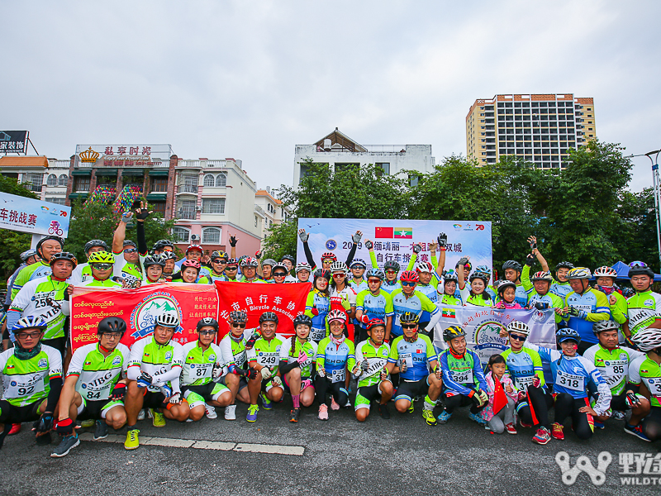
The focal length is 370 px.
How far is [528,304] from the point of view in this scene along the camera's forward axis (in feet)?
20.5

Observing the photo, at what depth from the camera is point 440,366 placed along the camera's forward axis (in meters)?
5.31

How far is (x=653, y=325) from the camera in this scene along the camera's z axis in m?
5.37

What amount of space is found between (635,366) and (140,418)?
6.43 metres

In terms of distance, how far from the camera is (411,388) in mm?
5350

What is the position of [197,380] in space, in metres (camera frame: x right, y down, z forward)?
(-1.82, 1.81, 5.05)

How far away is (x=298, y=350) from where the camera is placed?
5600mm

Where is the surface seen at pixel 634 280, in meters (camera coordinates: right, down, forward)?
(4.75, 0.51, 5.69)

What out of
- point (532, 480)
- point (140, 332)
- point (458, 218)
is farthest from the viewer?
point (458, 218)

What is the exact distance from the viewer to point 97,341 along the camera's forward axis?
5.05 meters

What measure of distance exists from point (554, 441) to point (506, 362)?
1012 mm

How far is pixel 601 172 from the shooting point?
15390 millimetres

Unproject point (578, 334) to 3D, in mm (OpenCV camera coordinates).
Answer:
(3933, 1367, 5778)

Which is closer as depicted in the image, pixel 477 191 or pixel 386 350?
pixel 386 350

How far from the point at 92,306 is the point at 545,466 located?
5.92 meters

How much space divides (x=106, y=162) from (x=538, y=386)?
45143 millimetres

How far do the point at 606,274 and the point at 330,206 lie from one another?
1149cm

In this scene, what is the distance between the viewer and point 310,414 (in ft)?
17.4

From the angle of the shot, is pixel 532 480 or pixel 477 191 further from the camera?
pixel 477 191

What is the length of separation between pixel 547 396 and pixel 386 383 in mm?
2067

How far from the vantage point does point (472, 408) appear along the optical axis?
4.95m

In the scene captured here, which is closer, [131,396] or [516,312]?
[131,396]

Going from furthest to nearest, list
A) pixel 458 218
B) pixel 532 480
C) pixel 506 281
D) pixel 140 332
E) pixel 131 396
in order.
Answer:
pixel 458 218 → pixel 506 281 → pixel 140 332 → pixel 131 396 → pixel 532 480
